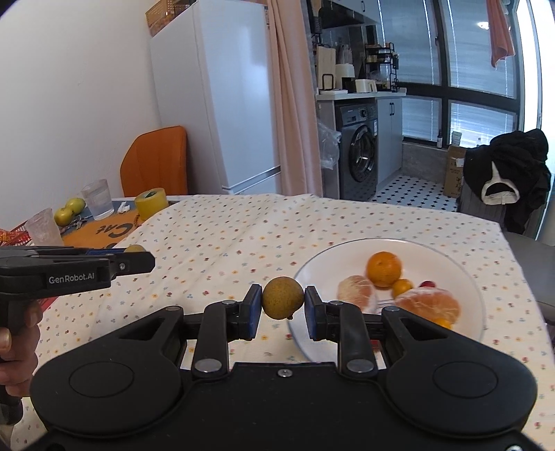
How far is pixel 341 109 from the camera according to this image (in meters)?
1.492

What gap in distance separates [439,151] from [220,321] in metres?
2.695

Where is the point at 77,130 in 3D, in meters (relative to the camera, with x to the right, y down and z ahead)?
(-1.015, -0.484, 0.891)

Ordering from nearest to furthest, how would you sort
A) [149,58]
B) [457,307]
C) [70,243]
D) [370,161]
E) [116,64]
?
[457,307] → [70,243] → [116,64] → [149,58] → [370,161]

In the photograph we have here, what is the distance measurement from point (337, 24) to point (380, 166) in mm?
1367

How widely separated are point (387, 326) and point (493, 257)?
35.4cm

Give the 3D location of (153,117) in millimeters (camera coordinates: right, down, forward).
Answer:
(-719, -608, 1184)

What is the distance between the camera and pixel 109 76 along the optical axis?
0.919 meters

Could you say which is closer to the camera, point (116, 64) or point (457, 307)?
point (457, 307)

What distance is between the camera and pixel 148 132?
1.159 metres

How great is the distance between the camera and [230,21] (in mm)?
803

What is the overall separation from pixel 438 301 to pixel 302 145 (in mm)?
1136

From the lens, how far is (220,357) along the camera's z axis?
0.198 ft

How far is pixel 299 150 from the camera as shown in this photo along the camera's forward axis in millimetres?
1237

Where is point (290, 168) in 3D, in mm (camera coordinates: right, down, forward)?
(27, -308, 1283)

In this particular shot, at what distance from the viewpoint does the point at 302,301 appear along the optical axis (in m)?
0.134

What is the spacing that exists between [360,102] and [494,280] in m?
1.710

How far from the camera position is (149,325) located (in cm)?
7.6

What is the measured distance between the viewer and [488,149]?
0.808 metres

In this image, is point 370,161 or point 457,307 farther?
point 370,161

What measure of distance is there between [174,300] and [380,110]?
2.129 meters

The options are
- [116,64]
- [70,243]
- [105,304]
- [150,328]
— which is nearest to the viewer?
[150,328]

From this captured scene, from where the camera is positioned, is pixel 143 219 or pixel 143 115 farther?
pixel 143 115
